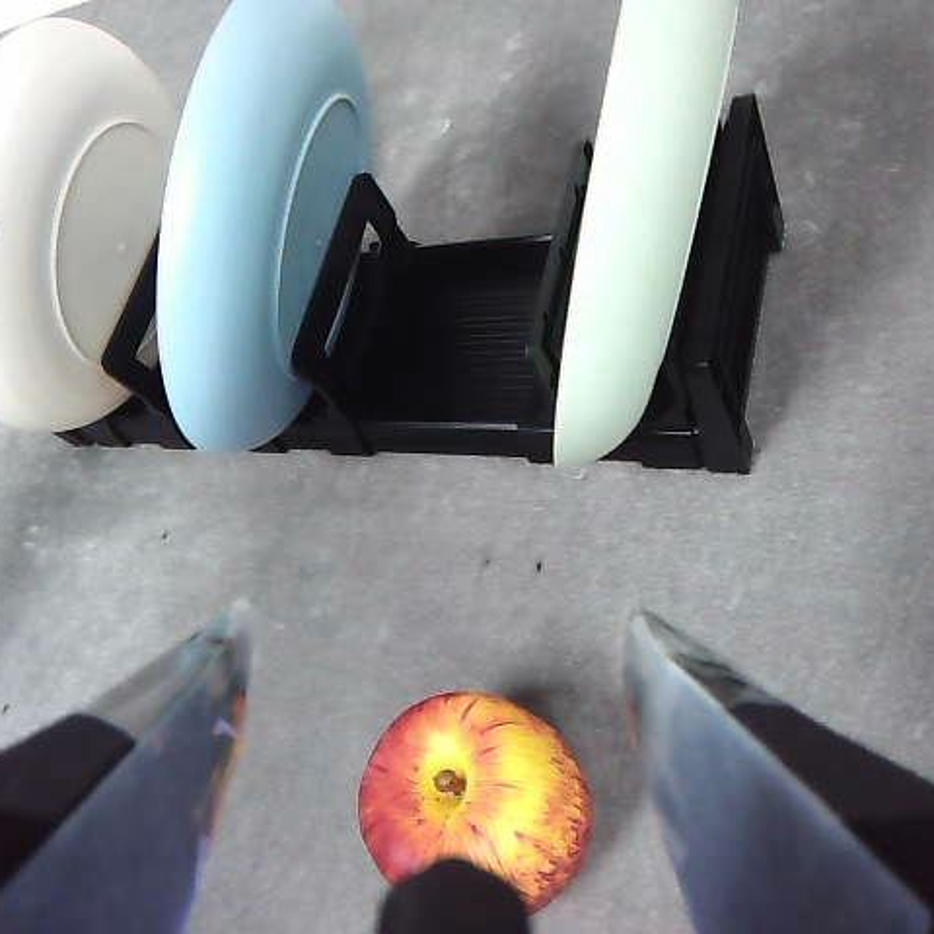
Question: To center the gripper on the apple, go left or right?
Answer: right

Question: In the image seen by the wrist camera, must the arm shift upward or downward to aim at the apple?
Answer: down

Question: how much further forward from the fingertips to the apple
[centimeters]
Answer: 10.0 centimeters

